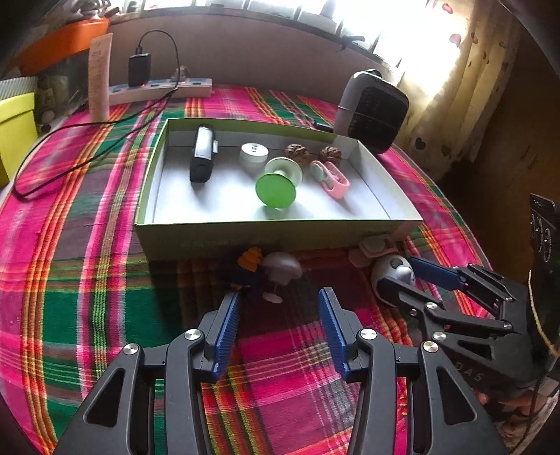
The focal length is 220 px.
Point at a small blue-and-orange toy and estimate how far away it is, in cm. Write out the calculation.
Pixel: (249, 266)
Edges: (232, 266), (258, 270)
Size in pixels = √((258 - 232)² + (270 - 266)²) = 26 px
True size ≈ 1.5 cm
Depth = focal length · true size / size in pixels = 220 · 1.5 / 26 = 12.7 cm
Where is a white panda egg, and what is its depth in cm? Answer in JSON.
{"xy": [391, 271], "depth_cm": 15.2}
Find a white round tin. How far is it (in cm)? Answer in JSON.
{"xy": [254, 153], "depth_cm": 19.3}
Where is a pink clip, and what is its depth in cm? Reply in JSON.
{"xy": [332, 178], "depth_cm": 20.8}
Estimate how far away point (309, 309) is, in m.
0.135
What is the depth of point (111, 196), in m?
0.143
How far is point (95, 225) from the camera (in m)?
0.123
